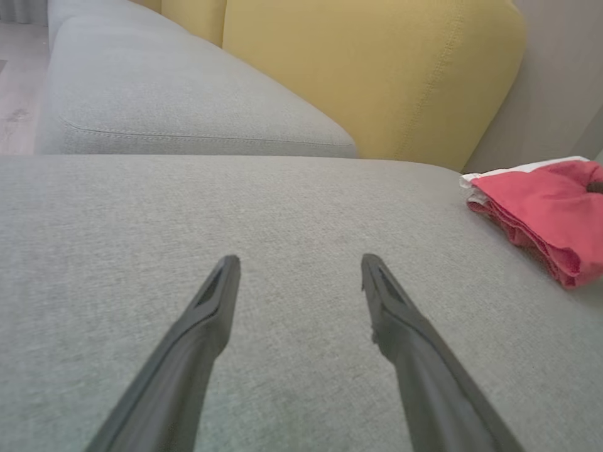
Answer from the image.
> If I drew a straight line from the grey fabric sofa at (178, 93) to the spot at pixel (314, 263), how long would it be?
0.452m
> Depth estimate for the grey fabric sofa at (178, 93), please.
0.511m
> Determine whether the spot at pixel (381, 176) is positioned at a distance of less than 0.8m from the camera. (yes/no)
yes
> So how far is the spot at pixel (276, 335) from the spot at pixel (381, 176)?
0.294m
> Which is the more faraway one, the spot at pixel (123, 149) or the spot at pixel (276, 335)?
the spot at pixel (123, 149)
